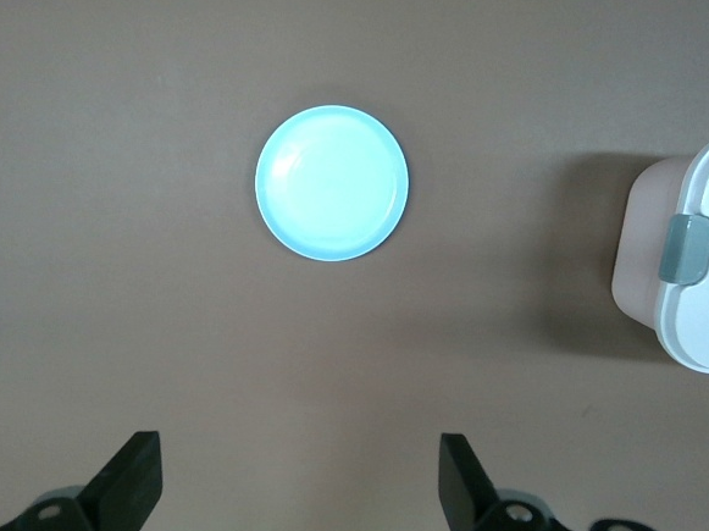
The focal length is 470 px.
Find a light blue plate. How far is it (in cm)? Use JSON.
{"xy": [332, 183], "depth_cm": 58.3}
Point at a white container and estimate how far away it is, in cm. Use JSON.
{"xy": [665, 270], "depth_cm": 44.9}
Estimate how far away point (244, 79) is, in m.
0.572
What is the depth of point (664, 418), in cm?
62.8
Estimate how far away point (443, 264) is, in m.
0.603
